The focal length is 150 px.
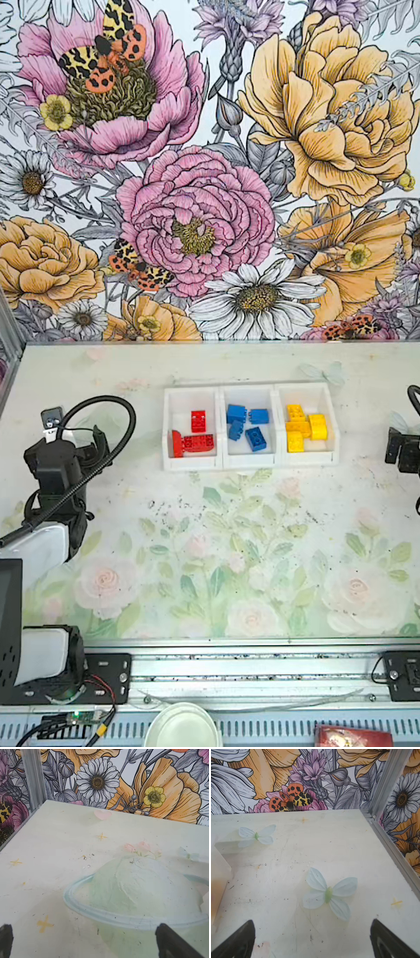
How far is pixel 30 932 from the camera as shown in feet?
0.657

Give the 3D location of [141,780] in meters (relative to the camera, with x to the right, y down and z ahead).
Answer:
(0.098, -0.187, 0.418)

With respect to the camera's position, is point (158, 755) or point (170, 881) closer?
point (170, 881)

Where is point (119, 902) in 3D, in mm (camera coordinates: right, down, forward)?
(22, 76, 252)

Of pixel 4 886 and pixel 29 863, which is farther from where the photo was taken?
pixel 29 863

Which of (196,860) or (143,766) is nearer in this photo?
(196,860)

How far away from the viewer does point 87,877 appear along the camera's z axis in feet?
0.908

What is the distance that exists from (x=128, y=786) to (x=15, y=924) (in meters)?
0.411

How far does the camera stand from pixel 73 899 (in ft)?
0.795

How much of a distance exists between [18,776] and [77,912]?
37.2 cm

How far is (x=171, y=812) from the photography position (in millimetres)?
461

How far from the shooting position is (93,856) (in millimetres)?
313

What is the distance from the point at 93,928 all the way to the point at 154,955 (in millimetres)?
86

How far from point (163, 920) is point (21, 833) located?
1.090 feet

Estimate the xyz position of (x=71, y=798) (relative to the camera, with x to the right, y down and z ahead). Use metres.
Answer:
(-0.111, -0.173, 0.477)

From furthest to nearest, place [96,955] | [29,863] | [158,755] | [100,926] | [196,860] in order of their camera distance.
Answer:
[158,755], [196,860], [29,863], [100,926], [96,955]

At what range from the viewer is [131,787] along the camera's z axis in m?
0.431

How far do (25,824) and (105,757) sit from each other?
0.883ft

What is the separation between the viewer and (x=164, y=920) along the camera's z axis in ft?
0.800

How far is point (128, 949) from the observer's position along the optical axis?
0.208m

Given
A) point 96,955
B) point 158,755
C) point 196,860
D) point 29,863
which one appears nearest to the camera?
point 96,955

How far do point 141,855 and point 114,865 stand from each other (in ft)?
0.225

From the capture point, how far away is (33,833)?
338 millimetres
